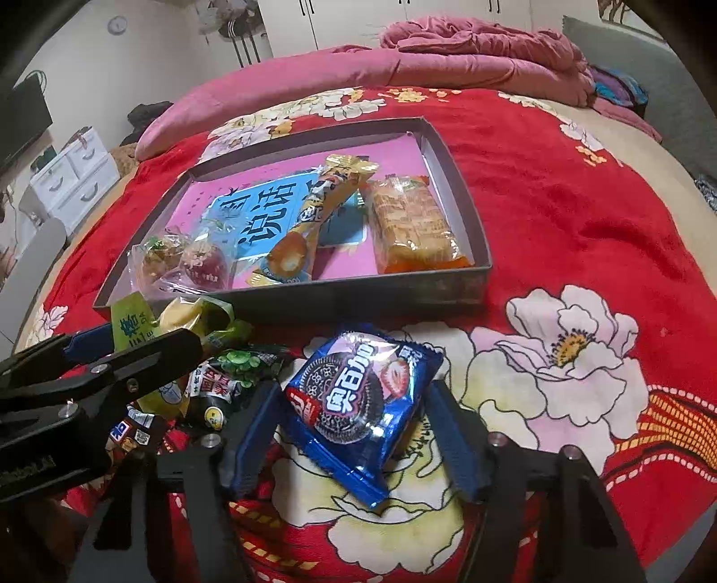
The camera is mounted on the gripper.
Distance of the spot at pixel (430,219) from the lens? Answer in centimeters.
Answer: 14.4 centimeters.
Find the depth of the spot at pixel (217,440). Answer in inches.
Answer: 2.8 inches.
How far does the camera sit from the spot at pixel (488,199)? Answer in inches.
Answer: 7.1 inches.
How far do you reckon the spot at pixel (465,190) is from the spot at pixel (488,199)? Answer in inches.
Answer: 1.8 inches.
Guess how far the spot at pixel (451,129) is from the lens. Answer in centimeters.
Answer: 24.8 centimeters.
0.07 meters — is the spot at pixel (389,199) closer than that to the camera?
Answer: No.
